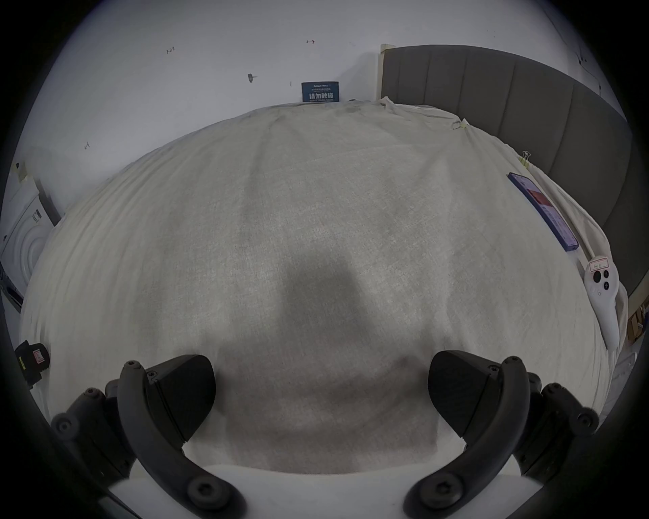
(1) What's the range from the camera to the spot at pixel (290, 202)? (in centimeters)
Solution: around 14.6 cm
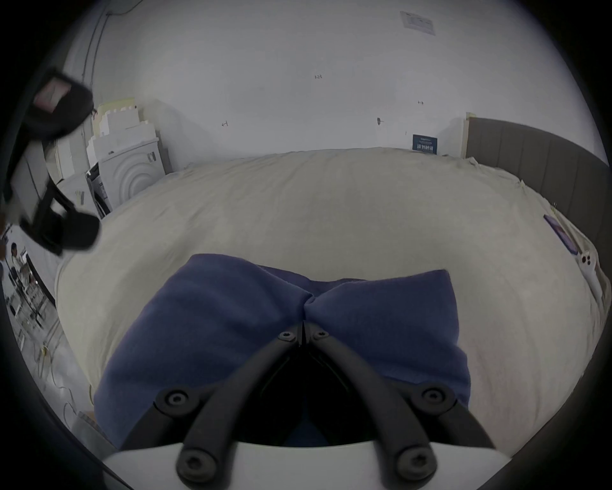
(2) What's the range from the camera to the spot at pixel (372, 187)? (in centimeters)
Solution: around 33.8 cm
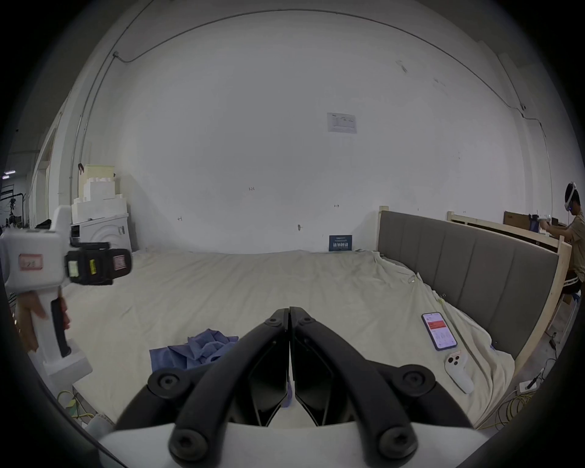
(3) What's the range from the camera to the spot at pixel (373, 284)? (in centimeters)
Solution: around 68.5 cm
